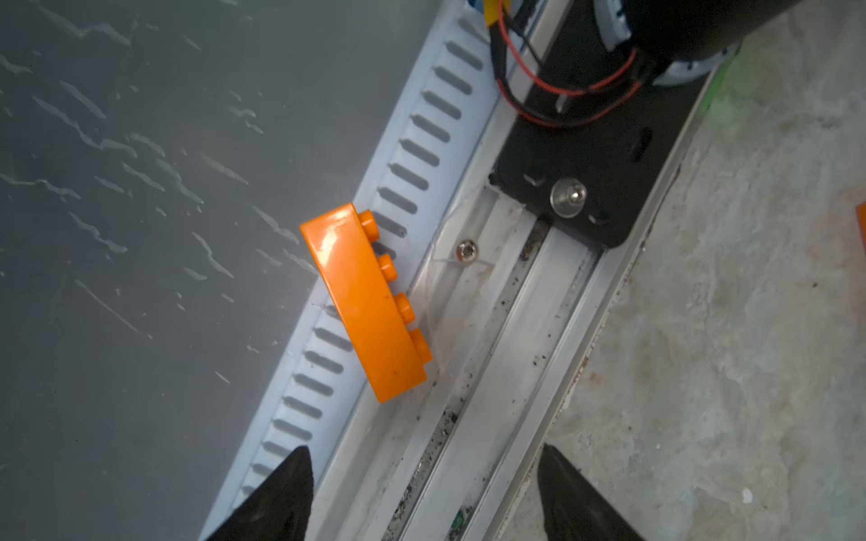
- how far is the orange lego brick at (377, 314) off the gripper centerline, left or right? A rough figure will do.
- left by 16 mm
- Gripper frame: the orange lego brick at (377, 314)'s up/down offset from the tool axis?
[A] up by 32 mm
[B] down by 32 mm
- A
